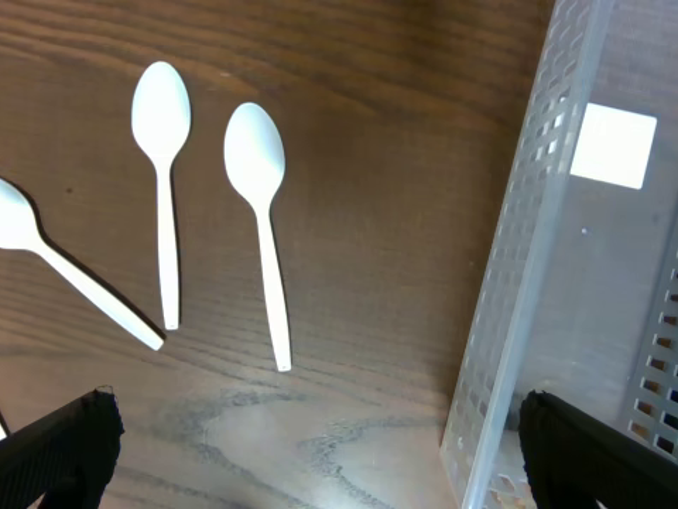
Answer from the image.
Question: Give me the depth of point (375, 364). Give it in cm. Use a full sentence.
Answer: The camera depth at point (375, 364) is 29.0 cm.

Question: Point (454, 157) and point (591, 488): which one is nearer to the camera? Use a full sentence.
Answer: Weighing point (454, 157) against point (591, 488) for camera distance, the nearer is point (591, 488).

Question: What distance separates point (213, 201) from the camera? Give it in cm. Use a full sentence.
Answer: From the viewpoint of this photo, point (213, 201) is 28.5 cm away.

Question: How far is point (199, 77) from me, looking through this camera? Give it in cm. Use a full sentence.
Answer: The camera's distance to point (199, 77) comes out to 28.4 cm.

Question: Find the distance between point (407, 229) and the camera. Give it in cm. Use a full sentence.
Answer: In this image, the depth of point (407, 229) is roughly 28.9 cm.

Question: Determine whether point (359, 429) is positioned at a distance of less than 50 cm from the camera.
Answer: Yep

